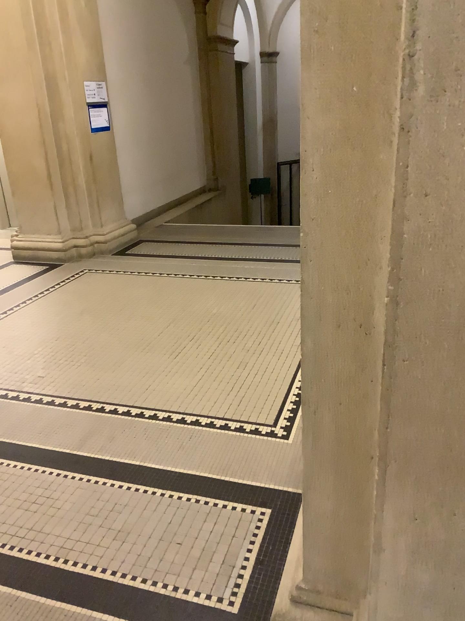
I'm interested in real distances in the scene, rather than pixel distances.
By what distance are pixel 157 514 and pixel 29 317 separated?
8.58 ft

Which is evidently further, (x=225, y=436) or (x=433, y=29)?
(x=225, y=436)

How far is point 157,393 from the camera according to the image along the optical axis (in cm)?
297

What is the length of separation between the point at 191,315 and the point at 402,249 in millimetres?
3224

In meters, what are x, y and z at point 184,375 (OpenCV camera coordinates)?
(-0.29, 0.44, 3.14)

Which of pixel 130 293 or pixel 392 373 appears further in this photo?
pixel 130 293

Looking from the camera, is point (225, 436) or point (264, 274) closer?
point (225, 436)

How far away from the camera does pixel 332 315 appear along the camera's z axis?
3.78 ft

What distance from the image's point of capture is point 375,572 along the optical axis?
3.79ft

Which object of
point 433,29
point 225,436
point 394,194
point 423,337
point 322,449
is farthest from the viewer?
point 225,436

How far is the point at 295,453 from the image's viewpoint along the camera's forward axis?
2.35m

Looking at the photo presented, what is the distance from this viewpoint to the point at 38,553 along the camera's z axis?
6.35 feet

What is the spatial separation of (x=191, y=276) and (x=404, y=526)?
13.1 feet

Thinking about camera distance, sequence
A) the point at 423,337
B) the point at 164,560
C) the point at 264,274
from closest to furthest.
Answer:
the point at 423,337 → the point at 164,560 → the point at 264,274

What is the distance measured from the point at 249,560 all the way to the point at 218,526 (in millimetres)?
206

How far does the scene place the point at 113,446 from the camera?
2521mm

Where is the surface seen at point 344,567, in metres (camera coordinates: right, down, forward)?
(0.31, 0.72, 1.41)

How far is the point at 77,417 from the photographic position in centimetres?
279

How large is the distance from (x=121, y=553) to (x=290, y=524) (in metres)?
0.65

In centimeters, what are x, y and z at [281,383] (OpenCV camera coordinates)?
(29, 46, 300)

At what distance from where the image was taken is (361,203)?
3.44 feet

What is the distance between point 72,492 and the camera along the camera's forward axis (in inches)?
87.8

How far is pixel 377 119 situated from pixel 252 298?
3.36 meters
